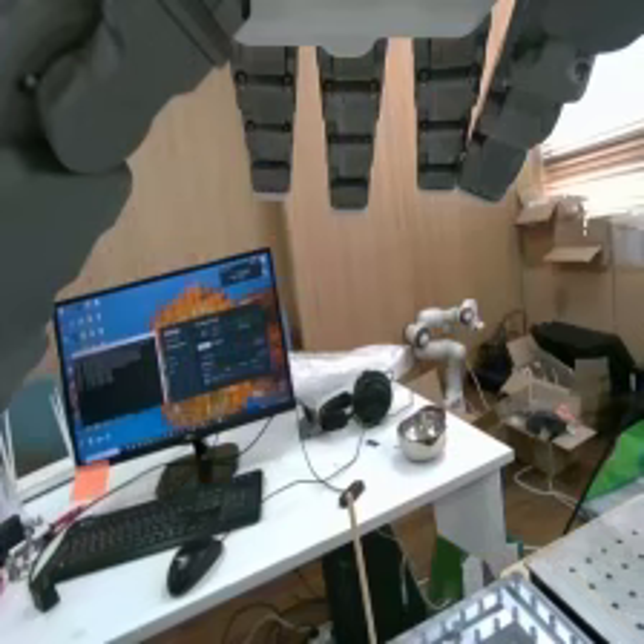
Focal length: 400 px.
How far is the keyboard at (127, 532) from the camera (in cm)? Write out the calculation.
Real size ~ 43.4 cm
Edges: (52, 555), (259, 494)
Size in pixels = sqrt((259 - 52)**2 + (555 - 494)**2) = 216 px
Depth = focal length * real size / size in pixels = 400 * 43.4 / 216 = 80.4 cm
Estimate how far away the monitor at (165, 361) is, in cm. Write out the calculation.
Real size ~ 54.9 cm
Edges: (63, 388), (283, 331)
Size in pixels = sqrt((283 - 63)**2 + (388 - 331)**2) = 227 px
Depth = focal length * real size / size in pixels = 400 * 54.9 / 227 = 96.7 cm
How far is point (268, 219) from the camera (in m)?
2.806
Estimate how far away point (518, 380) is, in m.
2.408
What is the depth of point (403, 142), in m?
2.869
